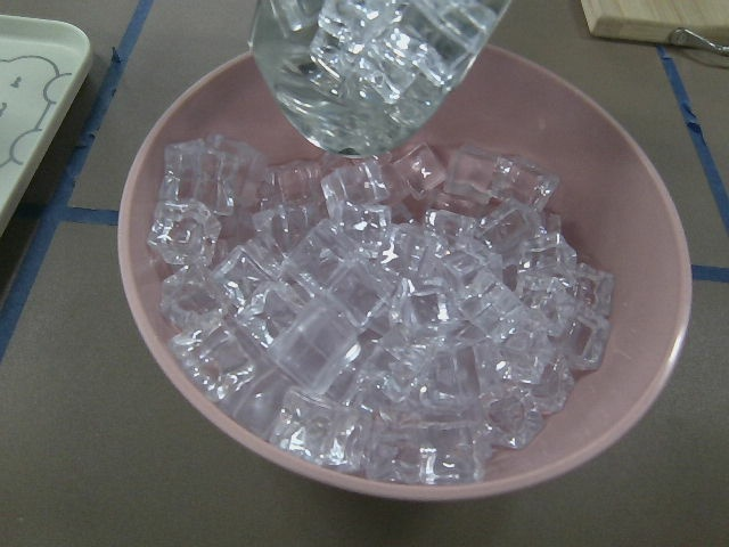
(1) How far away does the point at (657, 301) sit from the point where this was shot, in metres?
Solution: 0.198 metres.
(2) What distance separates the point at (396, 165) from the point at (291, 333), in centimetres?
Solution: The distance is about 11.0 centimetres.
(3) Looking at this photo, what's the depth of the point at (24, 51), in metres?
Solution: Looks like 0.349 metres.
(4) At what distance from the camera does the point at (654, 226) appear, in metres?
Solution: I'd estimate 0.210 metres.
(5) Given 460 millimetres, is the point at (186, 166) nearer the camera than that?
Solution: Yep.
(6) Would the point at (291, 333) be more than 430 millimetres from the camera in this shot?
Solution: Nope.
